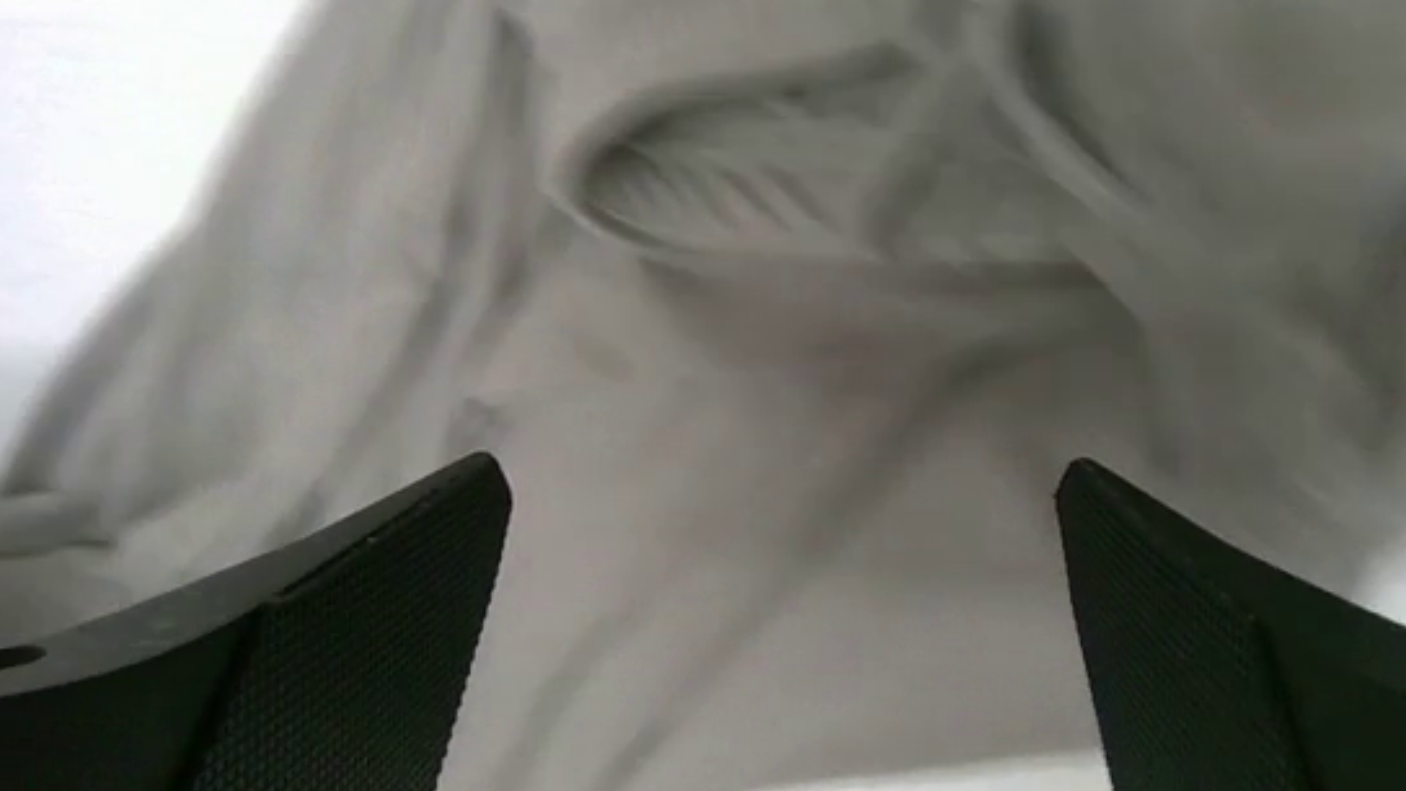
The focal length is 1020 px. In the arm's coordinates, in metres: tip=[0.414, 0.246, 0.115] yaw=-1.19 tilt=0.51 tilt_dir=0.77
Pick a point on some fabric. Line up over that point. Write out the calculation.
Fabric: at (812, 135)
Where the gripper would land: (887, 260)
Gap right in the picture ~ -0.018 m
Gap up in the picture ~ 0.029 m
Picture right, in the arm's axes = (cos(yaw), sin(yaw)) = (cos(-1.19), sin(-1.19)) = (0.372, -0.928)
Picture up, in the arm's axes = (-sin(yaw), cos(yaw)) = (0.928, 0.372)
Move = gap right * picture right + gap up * picture up = -0.018 * (0.372, -0.928) + 0.029 * (0.928, 0.372) = (0.020, 0.027) m
New position = tip + move = (0.414, 0.246) + (0.020, 0.027) = (0.434, 0.273) m
Length of the move = sqrt(0.020**2 + 0.027**2) = 0.034 m
Lined up before moving (within 0.02 m)? 0.034 >= 0.02, so no
